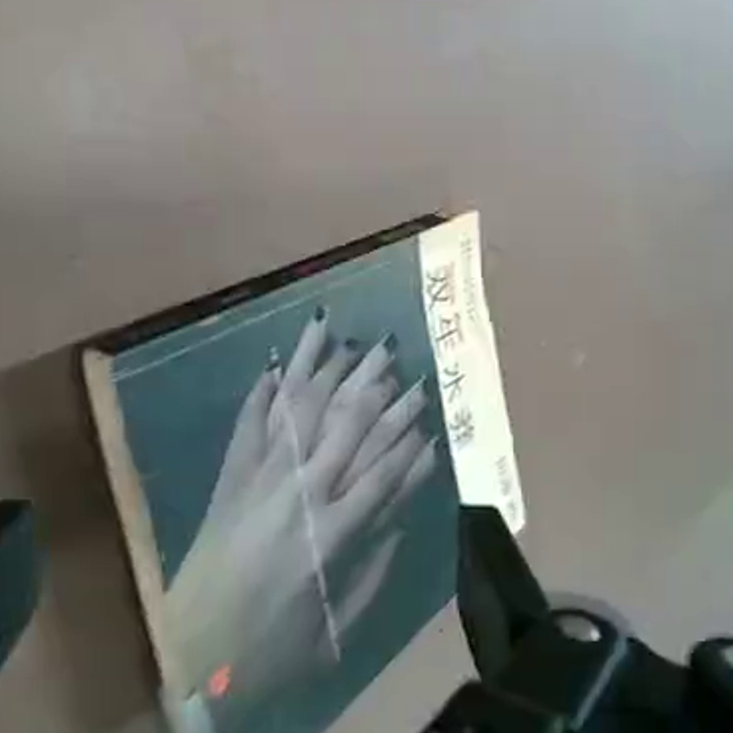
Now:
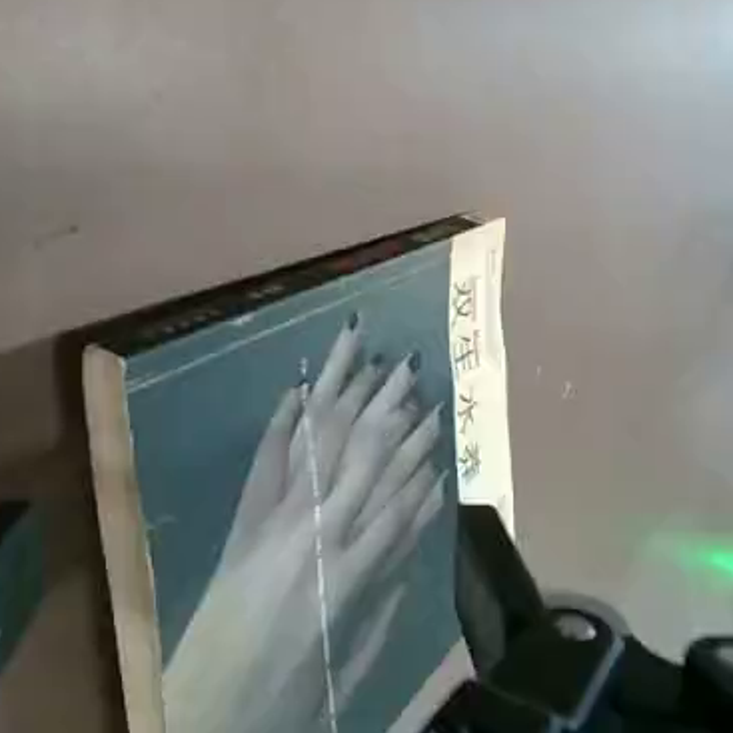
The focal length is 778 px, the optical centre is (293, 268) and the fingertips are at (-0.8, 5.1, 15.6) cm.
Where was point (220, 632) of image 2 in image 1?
[216, 563]
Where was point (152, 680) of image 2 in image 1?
[159, 596]
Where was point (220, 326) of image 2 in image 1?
[191, 327]
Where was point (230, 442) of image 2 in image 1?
[212, 415]
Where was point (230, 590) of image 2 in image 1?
[222, 530]
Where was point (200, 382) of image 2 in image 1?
[177, 370]
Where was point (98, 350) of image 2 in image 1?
[92, 351]
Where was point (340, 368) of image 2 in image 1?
[311, 352]
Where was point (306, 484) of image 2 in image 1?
[287, 448]
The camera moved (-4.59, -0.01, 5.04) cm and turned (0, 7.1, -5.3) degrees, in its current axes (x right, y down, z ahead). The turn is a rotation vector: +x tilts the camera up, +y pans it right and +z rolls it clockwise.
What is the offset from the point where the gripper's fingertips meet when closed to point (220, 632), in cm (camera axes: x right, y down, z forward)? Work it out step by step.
In image 1: (216, 563)
Lens distortion: small
With the camera's turn undone = (216, 563) rotated by (0, -7.1, 5.3) degrees = (89, 557)
Parallax in x = 89 - 220 = -131 px
Pixels from centre = 89 - 293 = -204 px
Depth = (focal length × move right - pixels from centre × move ahead) / parallax = (778 × (-4.59) - (-204) × 5.04) / (-131) = (-3571.02 - (-1028.16)) / (-131) = -2542.86 / (-131) = 19.4 cm
Right of the camera = (x - centre x) × depth / focal length = (220 - 293) × 19.4 / 778 = -1.8 cm
Down from the camera = (y - centre y) × depth / focal length = (632 - 268) × 19.4 / 778 = 9.1 cm
From the fingertips = (right, down, depth) - fingertips = (-1.8, 9.1, 19.4) - (-0.8, 5.1, 15.6) = (-1.0, 4.0, 3.8) cm
Between the fingers? no
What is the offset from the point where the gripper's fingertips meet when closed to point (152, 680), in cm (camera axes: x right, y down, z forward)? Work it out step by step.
In image 1: (159, 596)
Lens distortion: small
With the camera's turn undone = (159, 596) rotated by (0, -7.1, 5.3) degrees = (26, 588)
Parallax in x = 26 - 152 = -126 px
Pixels from centre = 26 - 293 = -267 px
Depth = (focal length × move right - pixels from centre × move ahead) / parallax = (778 × (-4.59) - (-267) × 5.04) / (-126) = (-3571.02 - (-1345.68)) / (-126) = -2225.34 / (-126) = 17.7 cm
Right of the camera = (x - centre x) × depth / focal length = (152 - 293) × 17.7 / 778 = -3.2 cm
Down from the camera = (y - centre y) × depth / focal length = (680 - 268) × 17.7 / 778 = 9.4 cm
From the fingertips = (right, down, depth) - fingertips = (-3.2, 9.4, 17.7) - (-0.8, 5.1, 15.6) = (-2.4, 4.3, 2.1) cm
Between the fingers? no
